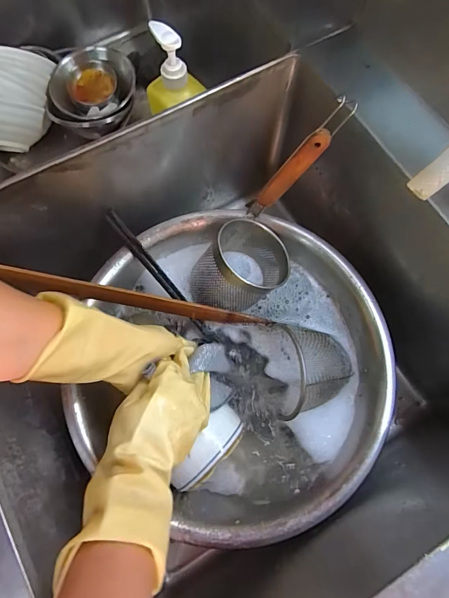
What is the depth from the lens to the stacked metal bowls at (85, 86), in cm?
65.0
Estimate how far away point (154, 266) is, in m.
0.520
